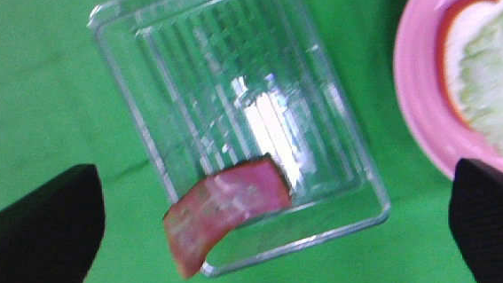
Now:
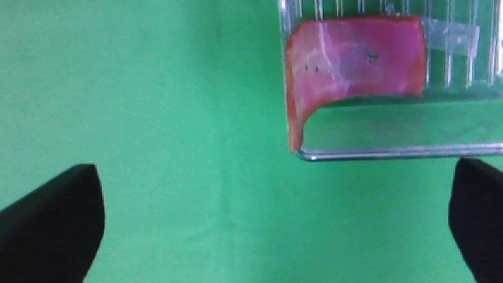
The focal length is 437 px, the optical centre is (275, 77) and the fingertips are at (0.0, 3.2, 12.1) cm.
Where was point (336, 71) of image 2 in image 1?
[233, 204]
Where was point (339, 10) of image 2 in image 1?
[220, 166]
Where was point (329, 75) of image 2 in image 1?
[229, 209]
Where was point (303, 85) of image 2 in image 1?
[204, 225]
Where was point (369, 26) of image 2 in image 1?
[240, 172]
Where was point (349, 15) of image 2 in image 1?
[228, 167]
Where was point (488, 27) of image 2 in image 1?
[318, 151]
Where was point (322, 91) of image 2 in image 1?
[225, 222]
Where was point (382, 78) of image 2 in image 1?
[264, 200]
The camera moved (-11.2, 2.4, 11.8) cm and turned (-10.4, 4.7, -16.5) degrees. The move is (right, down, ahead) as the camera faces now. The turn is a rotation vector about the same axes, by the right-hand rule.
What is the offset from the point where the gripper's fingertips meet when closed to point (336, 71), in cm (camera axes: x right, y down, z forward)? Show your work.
Same point in image 1: (233, 204)
Lens distortion: small
With the camera's turn undone = (233, 204) rotated by (10.4, -4.7, 16.5) degrees = (176, 102)
Disparity in x = 176 - 336 = -160 px
Pixels from centre = 176 - 275 = -99 px
Depth = (focal length × move right - pixels from centre × move ahead) / disparity = (437 × (-11.2) - (-99) × 11.8) / (-160) = (-4894.4 - (-1168.2)) / (-160) = -3726.2 / (-160) = 23.3 cm
Right of the camera = (x - centre x) × depth / focal length = (336 - 275) × 23.3 / 437 = 3.3 cm
Down from the camera = (y - centre y) × depth / focal length = (71 - 77) × 23.3 / 437 = -0.3 cm
Offset = (right, down, depth) - fingertips = (3.3, -0.3, 23.3) - (0.0, 3.2, 12.1) = (3.3, -3.5, 11.2) cm
Between the fingers? no
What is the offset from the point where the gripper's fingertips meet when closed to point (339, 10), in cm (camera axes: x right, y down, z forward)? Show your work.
Same point in image 1: (220, 166)
Lens distortion: small
With the camera's turn undone = (220, 166) rotated by (10.4, -4.7, 16.5) degrees = (173, 63)
Disparity in x = 173 - 339 = -166 px
Pixels from centre = 173 - 275 = -102 px
Depth = (focal length × move right - pixels from centre × move ahead) / disparity = (437 × (-11.2) - (-102) × 11.8) / (-166) = (-4894.4 - (-1203.6)) / (-166) = -3690.8 / (-166) = 22.2 cm
Right of the camera = (x - centre x) × depth / focal length = (339 - 275) × 22.2 / 437 = 3.3 cm
Down from the camera = (y - centre y) × depth / focal length = (10 - 77) × 22.2 / 437 = -3.4 cm
Offset = (right, down, depth) - fingertips = (3.3, -3.4, 22.2) - (0.0, 3.2, 12.1) = (3.3, -6.6, 10.1) cm
Between the fingers? no
